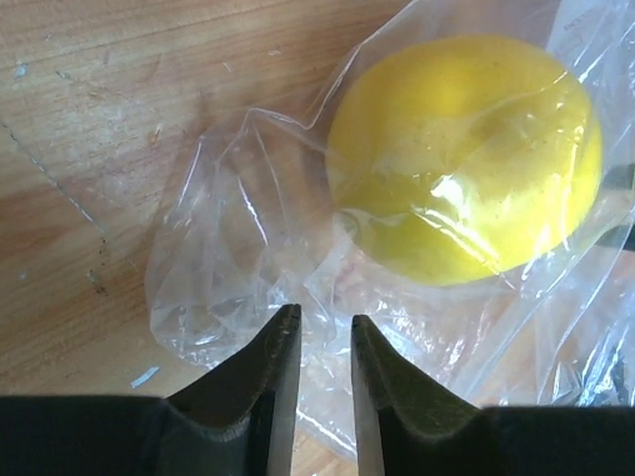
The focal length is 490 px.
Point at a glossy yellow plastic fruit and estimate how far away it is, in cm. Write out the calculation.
Position in the image: (464, 143)
Edge pixels: (335, 204), (591, 108)
Size in the image = sqrt((591 - 335)^2 + (204 - 108)^2) = 273 px
Actual size: about 7.2 cm
Distance from the camera = focal length * actual size / size in the image = 490 * 7.2 / 273 = 12.9 cm
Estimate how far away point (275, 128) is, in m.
0.14
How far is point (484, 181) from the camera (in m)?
0.12
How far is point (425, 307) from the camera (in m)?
0.21
